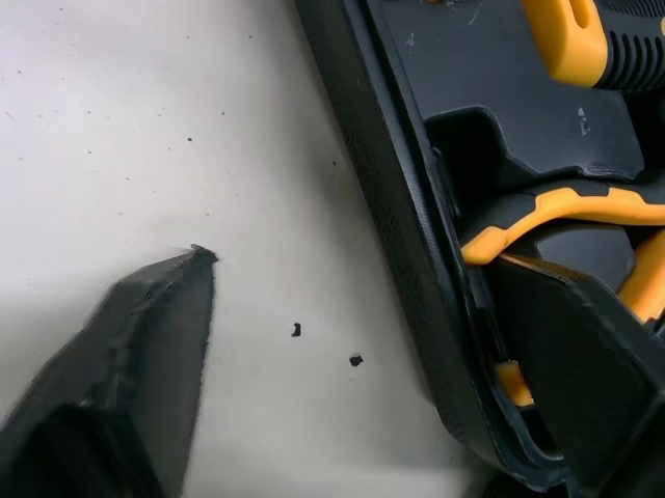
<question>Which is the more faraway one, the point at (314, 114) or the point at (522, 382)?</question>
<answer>the point at (314, 114)</answer>
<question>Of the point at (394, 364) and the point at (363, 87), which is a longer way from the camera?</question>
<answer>the point at (394, 364)</answer>
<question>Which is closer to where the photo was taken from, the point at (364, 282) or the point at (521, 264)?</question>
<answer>the point at (521, 264)</answer>
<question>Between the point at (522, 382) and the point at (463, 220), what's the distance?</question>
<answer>4.1 centimetres</answer>
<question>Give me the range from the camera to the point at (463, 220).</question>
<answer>10.3 centimetres</answer>
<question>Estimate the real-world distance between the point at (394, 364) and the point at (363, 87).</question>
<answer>7.7 centimetres</answer>
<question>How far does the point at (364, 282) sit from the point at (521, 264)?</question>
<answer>4.5 centimetres</answer>
